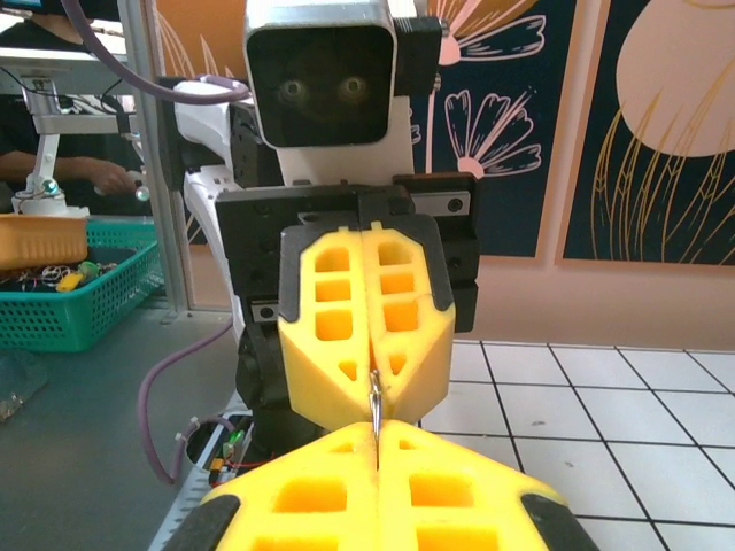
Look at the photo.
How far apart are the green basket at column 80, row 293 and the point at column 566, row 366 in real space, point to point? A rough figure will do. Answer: 66 cm
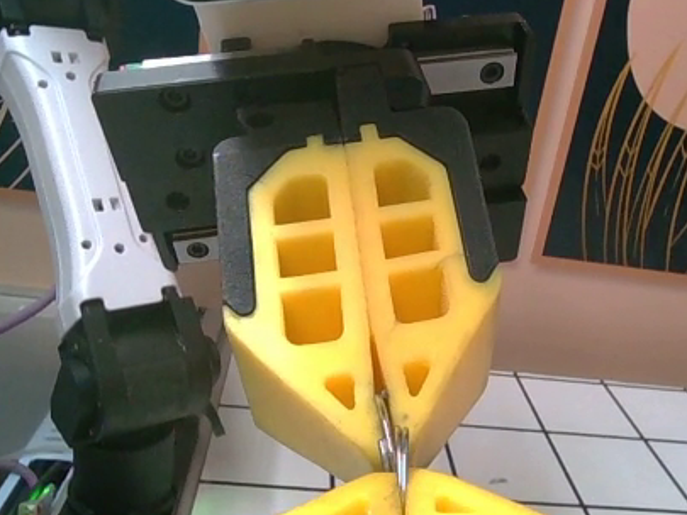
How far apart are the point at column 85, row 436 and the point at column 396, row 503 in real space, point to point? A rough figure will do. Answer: 36 cm
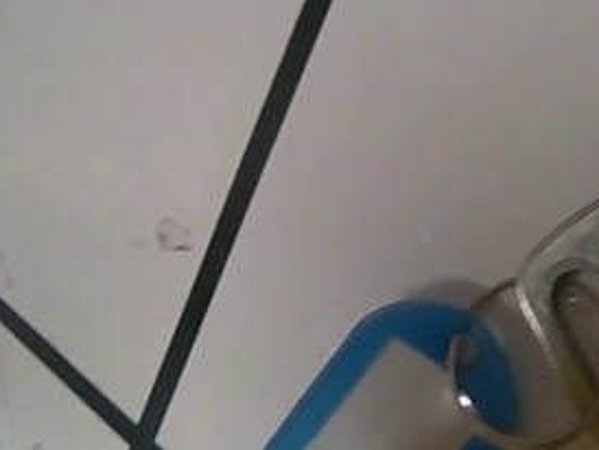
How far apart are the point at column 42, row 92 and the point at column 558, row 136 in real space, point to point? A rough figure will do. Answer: 8 cm
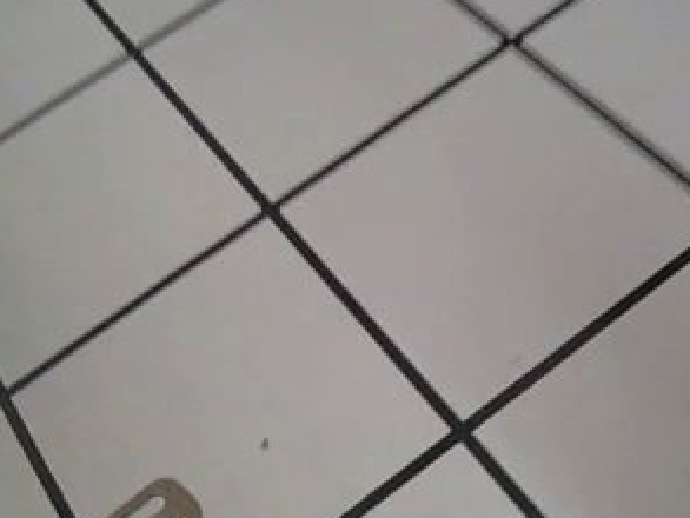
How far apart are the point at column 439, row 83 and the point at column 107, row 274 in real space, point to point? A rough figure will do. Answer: 13 cm
